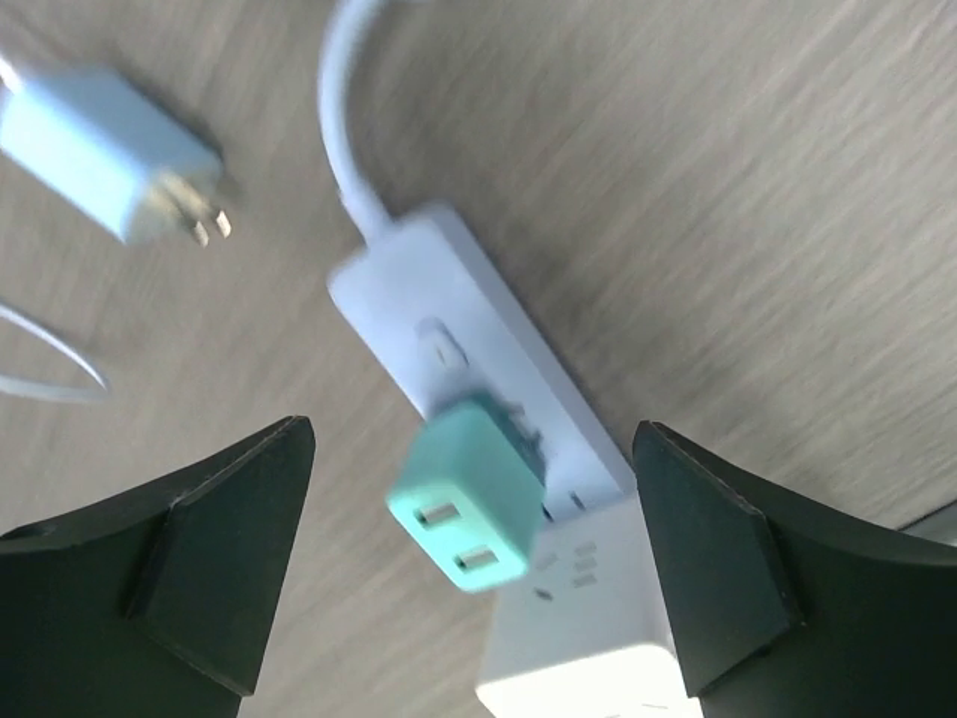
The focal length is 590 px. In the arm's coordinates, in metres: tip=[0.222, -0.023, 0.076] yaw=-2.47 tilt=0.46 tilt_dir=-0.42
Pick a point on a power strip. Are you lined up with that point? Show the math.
Power strip: at (432, 322)
Going straight down, the gripper lands at: (497, 366)
Error right in the image ≈ -0.021 m
Error up in the image ≈ 0.013 m
Image right, in the arm's axes = (cos(yaw), sin(yaw)) = (cos(-2.47), sin(-2.47)) = (-0.783, -0.622)
Image up, in the arm's axes = (-sin(yaw), cos(yaw)) = (0.622, -0.783)
Move = error right × image right + error up × image up = -0.021 × (-0.783, -0.622) + 0.013 × (0.622, -0.783) = (0.025, 0.003) m
Goal = tip + move = (0.222, -0.023) + (0.025, 0.003) = (0.247, -0.020) m
Length of the move = √(0.025² + 0.003²) = 0.025 m
Lined up (within 0.02 m)? 0.025 ≥ 0.02, so no
